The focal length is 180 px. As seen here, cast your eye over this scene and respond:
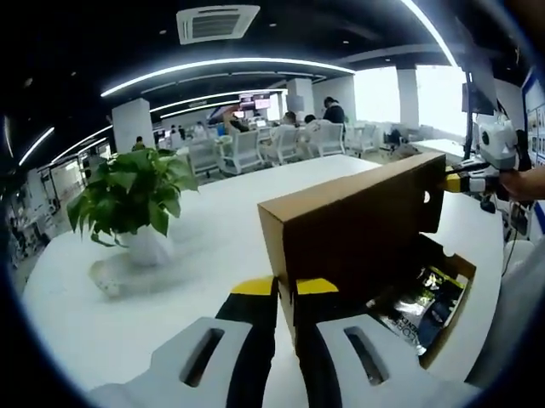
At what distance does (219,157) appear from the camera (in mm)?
2861

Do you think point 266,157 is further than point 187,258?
Yes

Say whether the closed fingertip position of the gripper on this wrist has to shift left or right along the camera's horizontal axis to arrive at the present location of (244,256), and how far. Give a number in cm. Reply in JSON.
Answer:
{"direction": "left", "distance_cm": 8.5}

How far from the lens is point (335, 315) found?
63mm

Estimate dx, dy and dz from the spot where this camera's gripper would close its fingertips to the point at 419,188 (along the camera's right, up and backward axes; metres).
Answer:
(0.231, 0.065, -0.110)

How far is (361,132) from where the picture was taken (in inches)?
126.05

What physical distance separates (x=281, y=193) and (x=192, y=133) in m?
5.85

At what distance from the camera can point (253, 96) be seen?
3.10 metres

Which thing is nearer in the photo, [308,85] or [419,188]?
[419,188]

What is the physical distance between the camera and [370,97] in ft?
14.57

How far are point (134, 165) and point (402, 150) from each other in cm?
475.7

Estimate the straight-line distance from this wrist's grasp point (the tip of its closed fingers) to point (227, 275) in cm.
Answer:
28.5

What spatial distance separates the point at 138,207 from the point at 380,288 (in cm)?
47.6

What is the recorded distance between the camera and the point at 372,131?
129.36 inches

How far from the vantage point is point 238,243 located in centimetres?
46.0

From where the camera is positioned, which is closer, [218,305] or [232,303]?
[232,303]

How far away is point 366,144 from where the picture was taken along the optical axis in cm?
336.0

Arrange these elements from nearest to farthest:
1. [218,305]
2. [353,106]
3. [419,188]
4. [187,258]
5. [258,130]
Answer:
[419,188], [218,305], [187,258], [258,130], [353,106]

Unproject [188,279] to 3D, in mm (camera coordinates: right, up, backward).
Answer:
(-212, -188, -343)

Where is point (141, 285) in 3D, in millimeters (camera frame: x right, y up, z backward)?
(-346, -218, -306)

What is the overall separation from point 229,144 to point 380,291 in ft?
9.22

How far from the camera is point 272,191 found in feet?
2.46

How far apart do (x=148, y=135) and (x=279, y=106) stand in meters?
4.48

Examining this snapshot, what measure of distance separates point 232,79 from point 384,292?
21.378 ft

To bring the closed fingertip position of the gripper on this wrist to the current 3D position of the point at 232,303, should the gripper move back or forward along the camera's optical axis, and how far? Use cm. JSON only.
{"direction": "back", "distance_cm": 5.2}

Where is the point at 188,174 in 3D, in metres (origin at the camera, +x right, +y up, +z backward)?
(-0.262, 0.064, -0.462)

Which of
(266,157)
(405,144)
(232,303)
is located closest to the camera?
(232,303)
